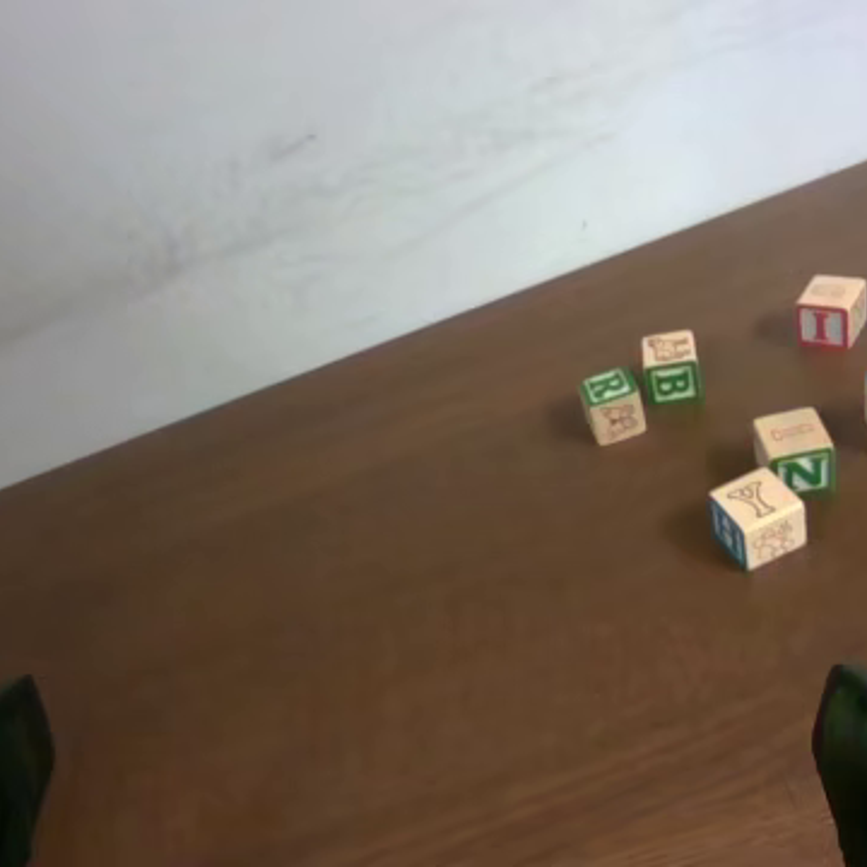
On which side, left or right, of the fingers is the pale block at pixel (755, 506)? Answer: right
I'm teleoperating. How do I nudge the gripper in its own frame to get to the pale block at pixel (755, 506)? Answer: 14.5 cm to the right, 11.3 cm down, 23.4 cm forward
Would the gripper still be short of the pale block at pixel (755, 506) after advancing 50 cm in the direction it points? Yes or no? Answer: no
